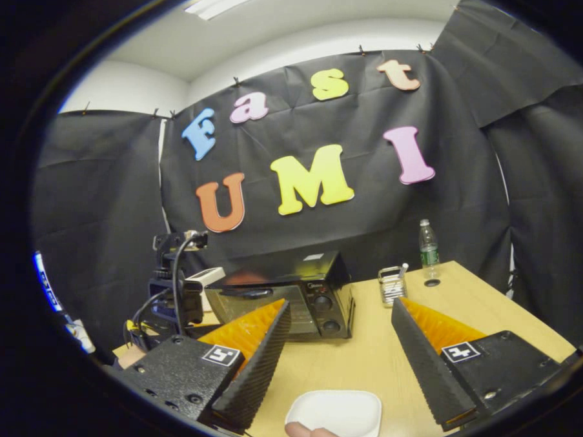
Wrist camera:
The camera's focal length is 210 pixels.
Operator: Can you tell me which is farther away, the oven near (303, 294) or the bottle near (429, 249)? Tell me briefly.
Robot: Probably the bottle.
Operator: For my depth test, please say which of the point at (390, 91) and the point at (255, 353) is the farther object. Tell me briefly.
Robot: That's the point at (390, 91).
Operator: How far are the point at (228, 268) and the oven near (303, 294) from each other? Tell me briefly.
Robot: About 766 mm.
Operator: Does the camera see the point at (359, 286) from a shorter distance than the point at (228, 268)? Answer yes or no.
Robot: Yes
